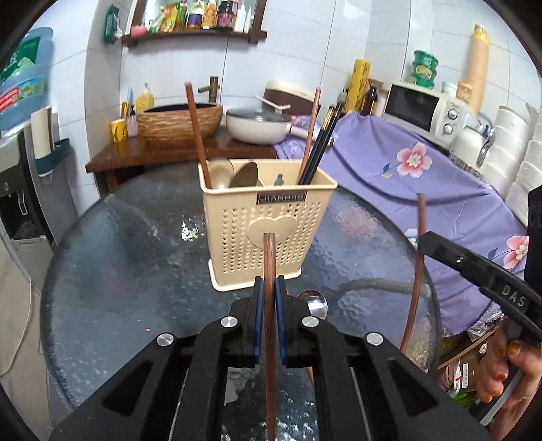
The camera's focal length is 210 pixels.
<question>Is the distance from the camera to the holder at (268, 217) greater than the distance to point (131, 98)?
A: Yes
B: No</question>
<answer>B</answer>
<question>Is the gap between the camera and point (368, 187) smaller than 40 cm?
A: No
B: Yes</question>
<answer>A</answer>
<question>Please tell me whether point (163, 225) or point (337, 126) is farther from the camera.
A: point (337, 126)
B: point (163, 225)</question>
<answer>A</answer>
<question>Which is nearer to us in this shot, point (197, 223) or point (272, 375)?
A: point (197, 223)
B: point (272, 375)</question>
<answer>B</answer>
<question>How far back from the lens is point (306, 286)?
A: 29.9 cm
B: 13.6 cm</question>
<answer>A</answer>
<question>How long would a straight line from point (337, 126) to the holder at (268, 217) be?
A: 52.6 cm
B: 101.6 cm
C: 27.3 cm</question>
<answer>B</answer>
